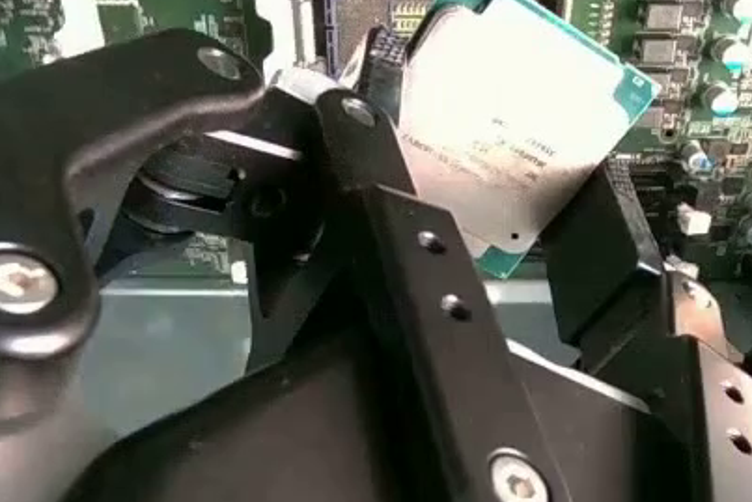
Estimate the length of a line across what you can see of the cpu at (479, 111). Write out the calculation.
Actual span ≈ 4.4 cm
Edge pixels: (406, 62), (583, 180)
Span in pixels = √((583 - 406)² + (180 - 62)²) = 213 px
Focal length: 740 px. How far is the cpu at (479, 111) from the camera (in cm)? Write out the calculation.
Depth = focal length × actual span / span in pixels = 740 × 4.4 / 213 = 15.3 cm
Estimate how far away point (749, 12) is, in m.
0.212
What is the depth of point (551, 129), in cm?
14.7
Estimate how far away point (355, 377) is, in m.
0.077
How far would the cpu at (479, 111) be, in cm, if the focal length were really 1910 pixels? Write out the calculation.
Depth = focal length × actual span / span in pixels = 1910 × 4.4 / 213 = 39.5 cm
